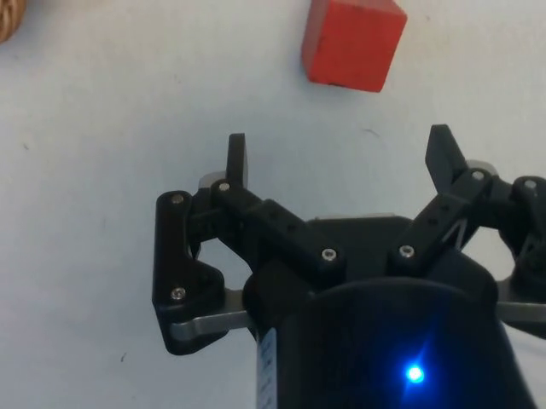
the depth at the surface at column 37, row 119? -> I'd say 37.6 centimetres.
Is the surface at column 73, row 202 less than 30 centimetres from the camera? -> No.
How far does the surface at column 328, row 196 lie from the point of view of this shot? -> That's 43.8 centimetres.
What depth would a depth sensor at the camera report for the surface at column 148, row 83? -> Roughly 36.6 centimetres.
